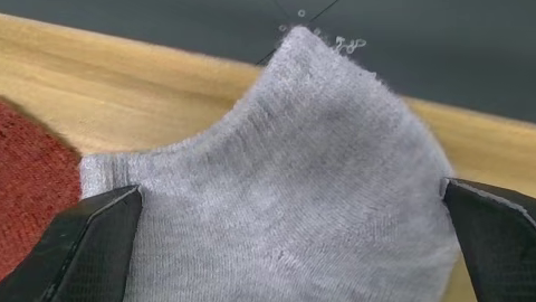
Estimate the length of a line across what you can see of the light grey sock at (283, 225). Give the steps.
Physical span ≈ 7.1 cm
Endpoints: (139, 232), (448, 219)
Apparent span = √((448 − 139)² + (232 − 219)²) = 309 px
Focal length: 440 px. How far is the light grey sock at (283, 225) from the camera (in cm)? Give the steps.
Distance from the camera = focal length × physical span / apparent span = 440 × 7.1 / 309 = 10.1 cm
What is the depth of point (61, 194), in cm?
10.3
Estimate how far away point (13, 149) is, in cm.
10.4
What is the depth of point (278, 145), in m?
0.10
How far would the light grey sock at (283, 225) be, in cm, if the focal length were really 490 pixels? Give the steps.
Distance from the camera = focal length × physical span / apparent span = 490 × 7.1 / 309 = 11.3 cm
